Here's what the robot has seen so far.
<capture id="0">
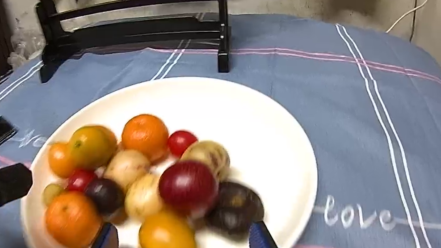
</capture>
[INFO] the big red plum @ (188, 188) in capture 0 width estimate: 3.8 cm
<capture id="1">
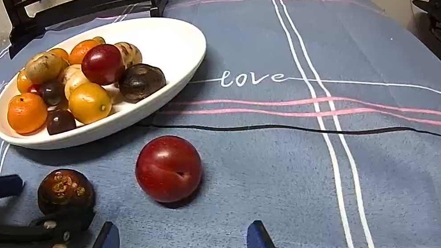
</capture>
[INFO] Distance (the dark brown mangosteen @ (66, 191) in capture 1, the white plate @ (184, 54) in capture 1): 19.2 cm
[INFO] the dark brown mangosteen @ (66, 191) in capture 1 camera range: 17.6 cm
